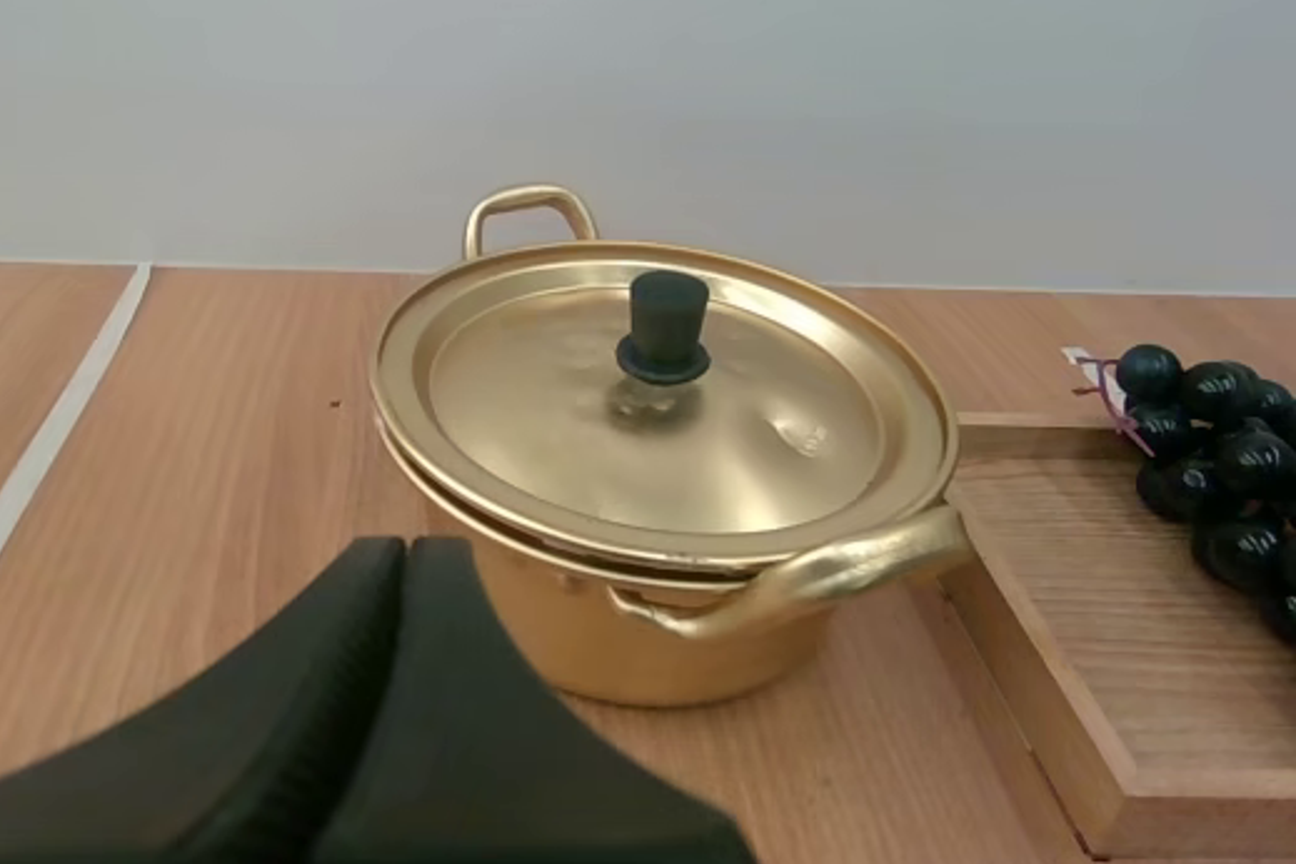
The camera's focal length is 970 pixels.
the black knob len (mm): 32
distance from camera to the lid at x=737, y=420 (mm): 268
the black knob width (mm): 20
